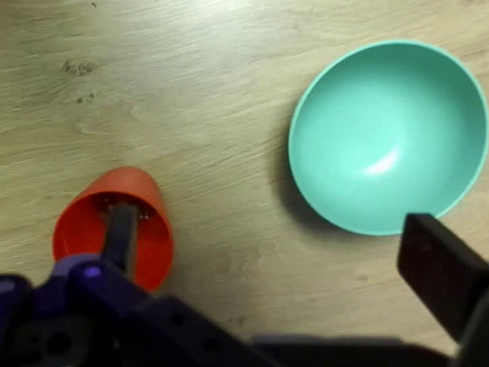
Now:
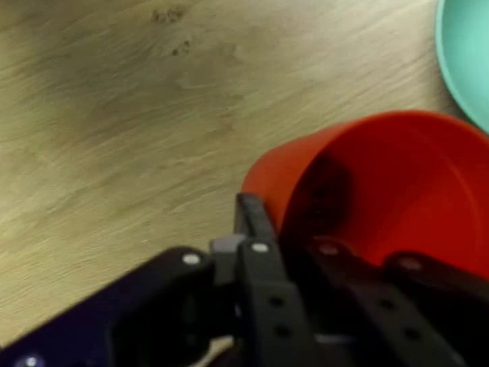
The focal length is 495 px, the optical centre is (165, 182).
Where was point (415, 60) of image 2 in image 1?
[264, 142]
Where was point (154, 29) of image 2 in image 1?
[64, 77]
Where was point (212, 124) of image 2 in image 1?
[103, 166]
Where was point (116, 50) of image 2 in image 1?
[22, 87]
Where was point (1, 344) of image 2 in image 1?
out of view
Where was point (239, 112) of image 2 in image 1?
[128, 160]
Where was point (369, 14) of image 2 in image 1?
[238, 103]
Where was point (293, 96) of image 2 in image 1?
[173, 154]
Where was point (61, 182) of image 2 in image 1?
out of view
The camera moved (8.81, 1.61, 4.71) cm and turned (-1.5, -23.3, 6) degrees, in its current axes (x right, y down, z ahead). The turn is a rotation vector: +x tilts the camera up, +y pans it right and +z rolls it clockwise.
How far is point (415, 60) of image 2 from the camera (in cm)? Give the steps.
Match in image 1: (264, 142)
Lens distortion: small
With the camera's turn undone = (264, 142) rotated by (1.5, 23.3, -6) degrees = (500, 96)
Parallax in x = 500 - 415 = 85 px
Pixels from centre = 500 - 165 = 335 px
Depth = (focal length × move right - pixels from centre × move ahead) / parallax = (495 × 8.81 - 335 × 4.71) / 85 = (4360.95 - 1577.85) / 85 = 2783.1 / 85 = 32.7 cm
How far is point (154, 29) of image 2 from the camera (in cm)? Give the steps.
Match in image 1: (64, 77)
Lens distortion: small
With the camera's turn undone = (64, 77) rotated by (1.5, 23.3, -6) degrees = (256, 64)
Parallax in x = 256 - 154 = 102 px
Pixels from centre = 256 - 165 = 91 px
Depth = (focal length × move right - pixels from centre × move ahead) / parallax = (495 × 8.81 - 91 × 4.71) / 102 = (4360.95 - 428.61) / 102 = 3932.34 / 102 = 38.6 cm
